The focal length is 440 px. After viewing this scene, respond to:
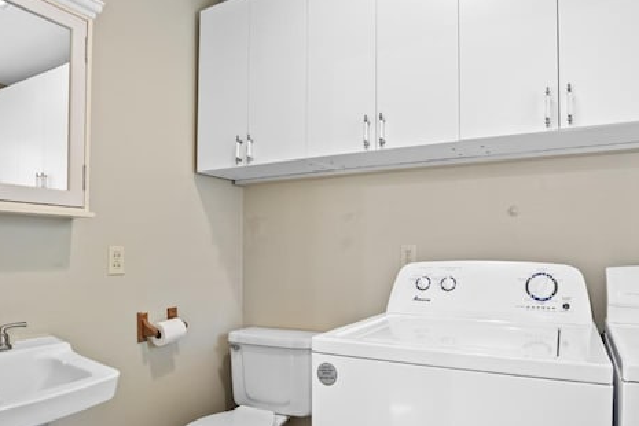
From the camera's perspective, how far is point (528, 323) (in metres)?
1.46

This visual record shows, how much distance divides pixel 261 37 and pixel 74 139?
0.92 meters

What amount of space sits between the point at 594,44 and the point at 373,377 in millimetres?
1224

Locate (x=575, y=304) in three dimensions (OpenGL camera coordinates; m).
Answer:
(0.89, -0.32, -1.44)

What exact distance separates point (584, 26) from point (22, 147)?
1884mm

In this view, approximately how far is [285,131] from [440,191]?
0.74 m

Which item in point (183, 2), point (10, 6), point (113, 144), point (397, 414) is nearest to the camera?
point (397, 414)

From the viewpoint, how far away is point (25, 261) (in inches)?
63.7

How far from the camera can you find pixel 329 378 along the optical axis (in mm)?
1272

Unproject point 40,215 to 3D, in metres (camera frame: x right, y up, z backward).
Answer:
(-0.98, -0.01, -1.61)

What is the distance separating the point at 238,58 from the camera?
7.02ft

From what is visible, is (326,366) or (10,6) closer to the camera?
(326,366)

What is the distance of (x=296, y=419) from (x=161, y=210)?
1.27m

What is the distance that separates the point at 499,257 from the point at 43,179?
175 centimetres

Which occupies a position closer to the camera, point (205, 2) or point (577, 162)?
point (577, 162)

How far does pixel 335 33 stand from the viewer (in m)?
1.85

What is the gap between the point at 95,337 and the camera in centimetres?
180

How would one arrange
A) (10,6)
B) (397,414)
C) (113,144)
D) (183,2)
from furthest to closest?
(183,2), (113,144), (10,6), (397,414)

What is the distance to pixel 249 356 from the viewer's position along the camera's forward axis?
7.05 ft

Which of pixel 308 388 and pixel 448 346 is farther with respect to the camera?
pixel 308 388

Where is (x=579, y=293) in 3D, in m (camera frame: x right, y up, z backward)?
(0.91, -0.28, -1.46)

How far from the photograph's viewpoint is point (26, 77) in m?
1.61

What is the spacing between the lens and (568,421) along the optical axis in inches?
37.5
